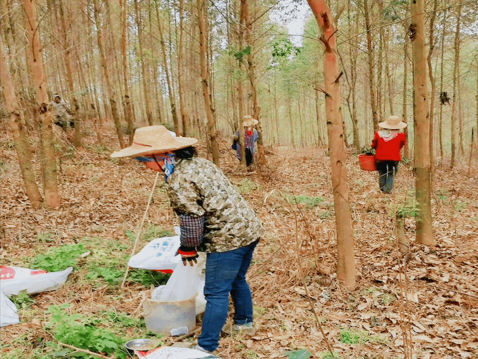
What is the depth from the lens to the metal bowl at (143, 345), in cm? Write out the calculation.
Opposite edges: (124, 344), (157, 344)
Physical span parallel to the image plane ≈ 25.4 cm
Apparent span = 157 - 124 = 33 px
Focal length ≈ 350 px
Depth = focal length · physical span / apparent span = 350 · 25.4 / 33 = 269.4 cm
